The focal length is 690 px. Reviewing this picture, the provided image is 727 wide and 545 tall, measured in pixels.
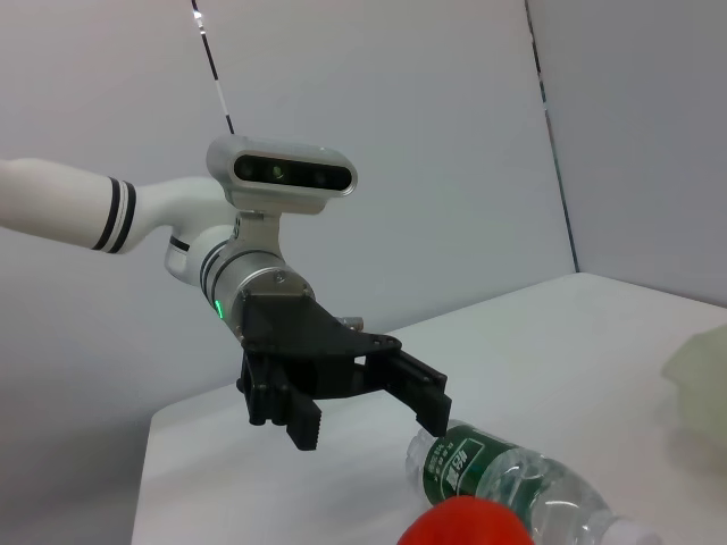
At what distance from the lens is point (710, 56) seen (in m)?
0.627

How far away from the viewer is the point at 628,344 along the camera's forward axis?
672 millimetres

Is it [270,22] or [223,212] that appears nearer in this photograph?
[223,212]

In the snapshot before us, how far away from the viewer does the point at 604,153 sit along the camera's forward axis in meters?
0.816

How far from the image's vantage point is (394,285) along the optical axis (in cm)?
90.3

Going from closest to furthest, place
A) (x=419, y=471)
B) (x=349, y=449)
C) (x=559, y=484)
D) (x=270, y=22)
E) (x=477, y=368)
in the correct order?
(x=559, y=484)
(x=419, y=471)
(x=349, y=449)
(x=477, y=368)
(x=270, y=22)

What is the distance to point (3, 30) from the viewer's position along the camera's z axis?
0.745 meters

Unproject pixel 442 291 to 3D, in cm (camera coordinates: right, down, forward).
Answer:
(9.6, 2.3, 92.0)

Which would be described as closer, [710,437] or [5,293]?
[710,437]

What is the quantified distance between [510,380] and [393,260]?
288 mm

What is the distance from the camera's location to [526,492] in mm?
373

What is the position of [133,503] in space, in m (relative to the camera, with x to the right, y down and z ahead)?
(-0.295, 0.286, 0.863)

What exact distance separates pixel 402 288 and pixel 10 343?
471mm

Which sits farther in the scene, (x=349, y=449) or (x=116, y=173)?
(x=116, y=173)

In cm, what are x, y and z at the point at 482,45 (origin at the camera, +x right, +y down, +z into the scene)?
(13.9, -28.6, 86.8)

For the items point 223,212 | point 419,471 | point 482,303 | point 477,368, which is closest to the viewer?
point 419,471

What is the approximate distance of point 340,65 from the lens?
2.734ft

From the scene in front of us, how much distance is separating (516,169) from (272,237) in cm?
52.5

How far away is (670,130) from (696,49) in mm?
89

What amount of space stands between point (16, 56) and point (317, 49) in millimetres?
330

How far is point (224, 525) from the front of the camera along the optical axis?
0.530 m

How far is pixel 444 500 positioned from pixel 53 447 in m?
0.594

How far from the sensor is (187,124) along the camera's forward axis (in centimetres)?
80.6
